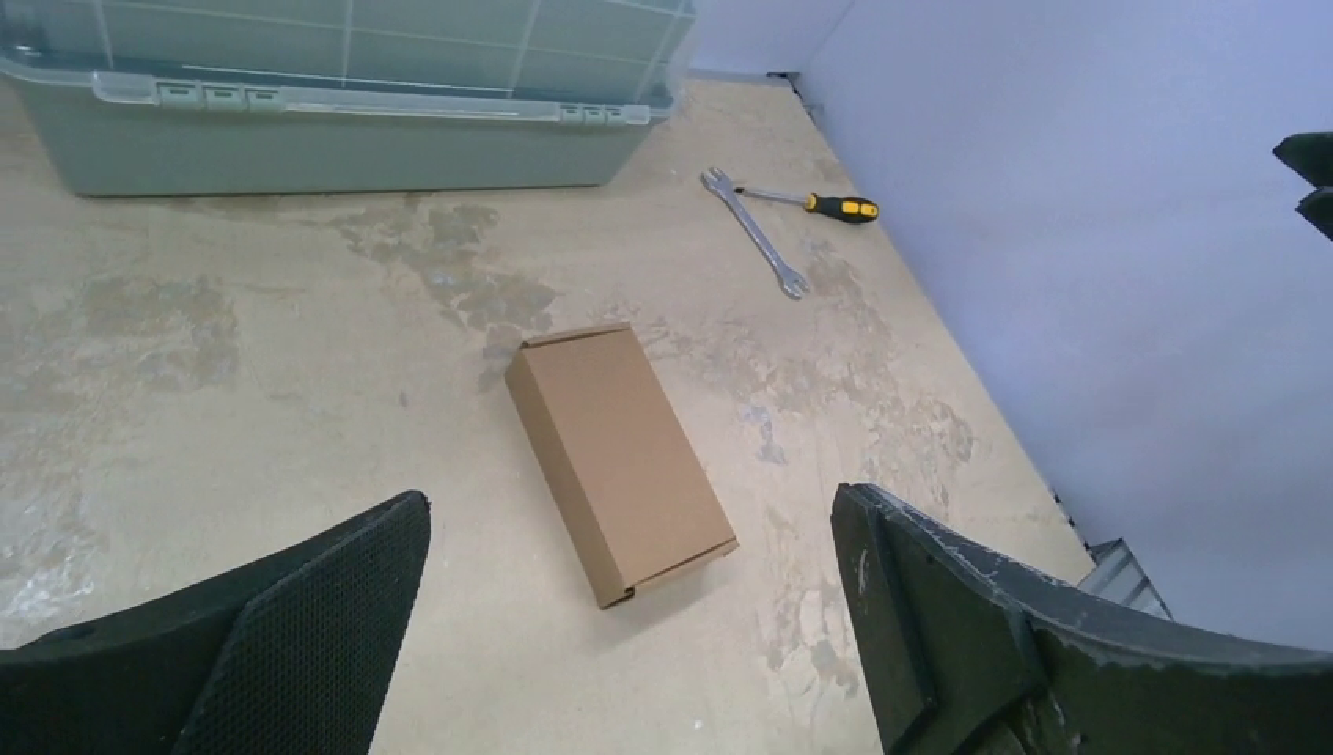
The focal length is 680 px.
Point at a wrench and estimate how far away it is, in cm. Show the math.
Position in the image: (714, 180)
Endpoints: (706, 170), (802, 296)
Size in the image = sqrt((802 - 706)^2 + (296 - 170)^2) = 158 px
Real size: about 17.3 cm
Distance = focal length * real size / size in the image = 680 * 17.3 / 158 = 74.5 cm
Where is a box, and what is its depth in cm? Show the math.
Position in the image: (631, 491)
Endpoints: (560, 334), (669, 577)
Size in the image = sqrt((669 - 560)^2 + (577 - 334)^2) = 266 px
Real size: about 18.0 cm
Distance = focal length * real size / size in the image = 680 * 18.0 / 266 = 46.0 cm
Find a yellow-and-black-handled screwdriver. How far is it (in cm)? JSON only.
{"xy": [854, 211], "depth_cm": 79.6}
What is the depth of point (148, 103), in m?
0.355
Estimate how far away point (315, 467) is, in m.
0.406
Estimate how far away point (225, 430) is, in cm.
39.2
